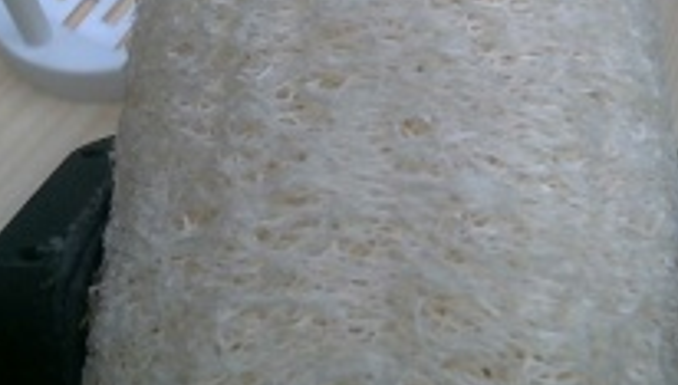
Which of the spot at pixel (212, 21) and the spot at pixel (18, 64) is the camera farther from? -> The spot at pixel (18, 64).
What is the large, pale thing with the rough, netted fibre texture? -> It looks like a loofah, a natural fibre sponge.
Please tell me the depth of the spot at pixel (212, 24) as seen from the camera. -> 5.8 cm.
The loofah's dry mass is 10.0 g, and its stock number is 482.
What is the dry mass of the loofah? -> The loofah's dry mass is 10.0 g.
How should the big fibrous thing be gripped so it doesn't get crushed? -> Gently, with light, even pressure.
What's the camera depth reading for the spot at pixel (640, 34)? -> 6.1 cm.
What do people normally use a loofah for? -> It is normally used for scrubbing skin or cleaning surfaces.
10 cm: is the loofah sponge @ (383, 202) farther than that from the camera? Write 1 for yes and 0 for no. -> 0
